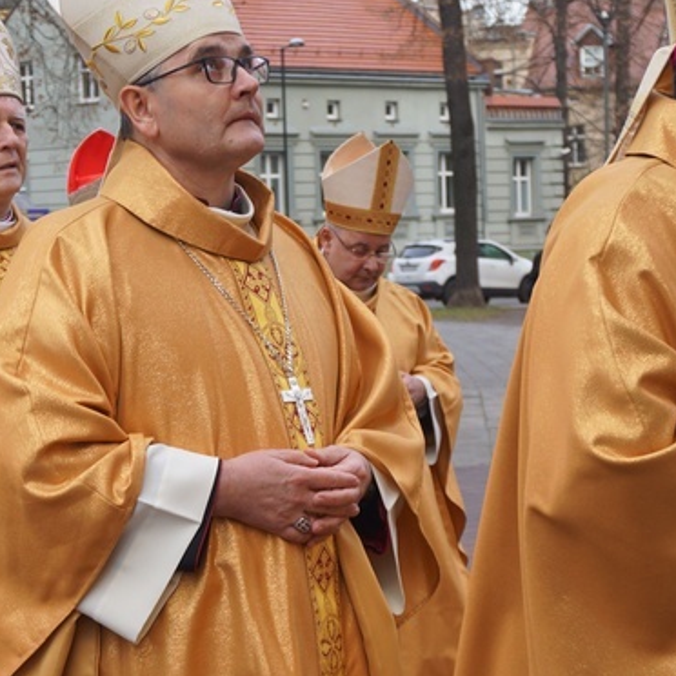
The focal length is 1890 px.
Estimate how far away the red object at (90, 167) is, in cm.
729.7
